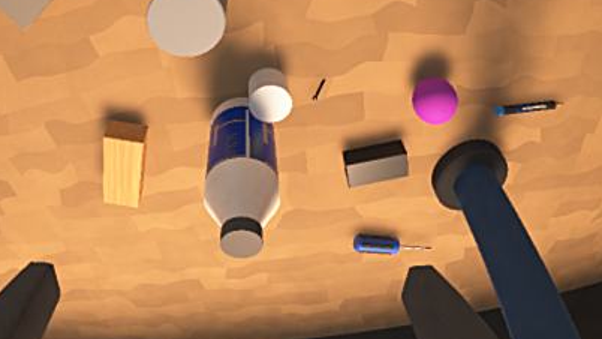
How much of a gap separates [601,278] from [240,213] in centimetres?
76.1

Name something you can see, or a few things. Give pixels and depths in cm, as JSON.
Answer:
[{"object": "bottle", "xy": [241, 177], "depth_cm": 30.5}, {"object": "ball", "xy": [435, 101], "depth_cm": 36.1}, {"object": "block", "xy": [125, 162], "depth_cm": 38.1}, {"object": "cylinder", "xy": [268, 95], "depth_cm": 35.0}]

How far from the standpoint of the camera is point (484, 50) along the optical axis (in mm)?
375

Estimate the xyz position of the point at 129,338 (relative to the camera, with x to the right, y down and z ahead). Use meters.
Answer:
(-0.286, 0.287, 0.652)

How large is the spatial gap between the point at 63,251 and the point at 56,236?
30 mm

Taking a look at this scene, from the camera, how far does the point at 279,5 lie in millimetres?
333

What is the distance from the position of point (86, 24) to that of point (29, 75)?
81 mm

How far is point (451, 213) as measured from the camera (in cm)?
51.5

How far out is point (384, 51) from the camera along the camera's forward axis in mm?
369

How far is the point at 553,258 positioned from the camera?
2.012 ft

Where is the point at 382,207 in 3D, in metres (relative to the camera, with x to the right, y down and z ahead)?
(0.095, 0.043, 0.496)

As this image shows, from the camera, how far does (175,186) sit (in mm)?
445

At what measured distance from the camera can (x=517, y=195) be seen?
1.663ft

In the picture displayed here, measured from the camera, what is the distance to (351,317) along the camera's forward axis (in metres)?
0.652

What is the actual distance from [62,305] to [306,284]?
383 millimetres
